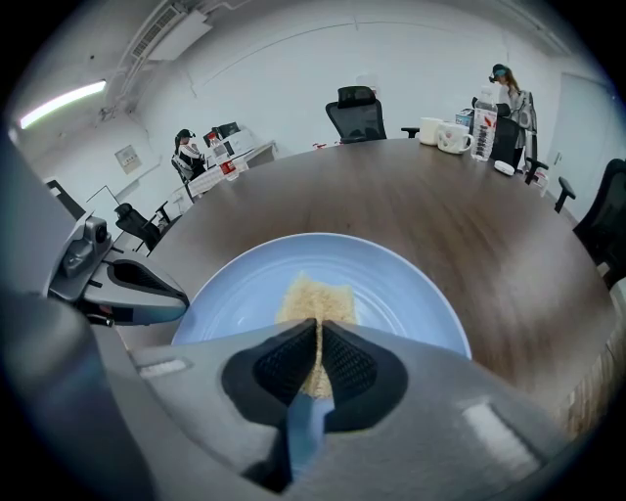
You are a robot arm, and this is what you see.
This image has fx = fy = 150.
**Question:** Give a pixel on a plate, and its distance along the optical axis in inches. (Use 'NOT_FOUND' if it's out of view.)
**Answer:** (412,293), 4 inches

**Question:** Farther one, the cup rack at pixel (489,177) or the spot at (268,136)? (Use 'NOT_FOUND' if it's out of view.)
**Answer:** NOT_FOUND

